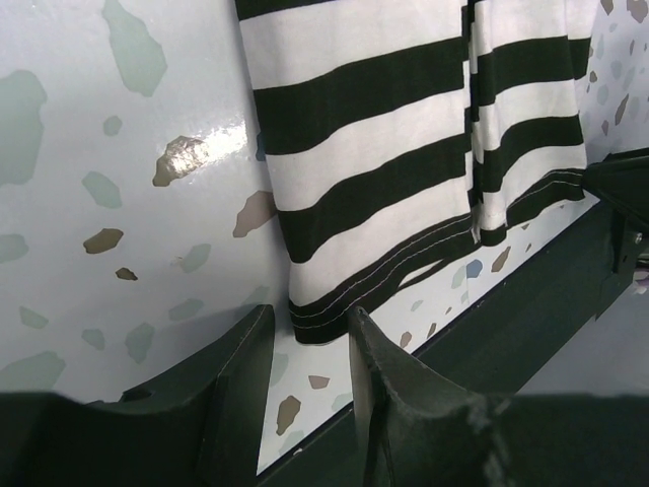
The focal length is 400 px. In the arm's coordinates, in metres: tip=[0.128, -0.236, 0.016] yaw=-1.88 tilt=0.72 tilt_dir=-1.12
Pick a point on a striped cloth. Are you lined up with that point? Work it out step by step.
Striped cloth: pixel (368, 111)
Going straight down, the gripper lands at: (306, 309)
Error right in the picture ~ 0.026 m
Error up in the picture ~ 0.070 m
Picture right, in the arm's axes = (cos(yaw), sin(yaw)) = (cos(-1.88), sin(-1.88)) = (-0.304, -0.953)
Picture up, in the arm's axes = (-sin(yaw), cos(yaw)) = (0.953, -0.304)
Move = error right * picture right + error up * picture up = 0.026 * (-0.304, -0.953) + 0.070 * (0.953, -0.304) = (0.059, -0.046) m
Target = tip + move = (0.128, -0.236) + (0.059, -0.046) = (0.187, -0.282) m
Length of the move = sqrt(0.059**2 + (-0.046)**2) = 0.075 m
Lined up (within 0.02 m)? 0.075 >= 0.02, so no
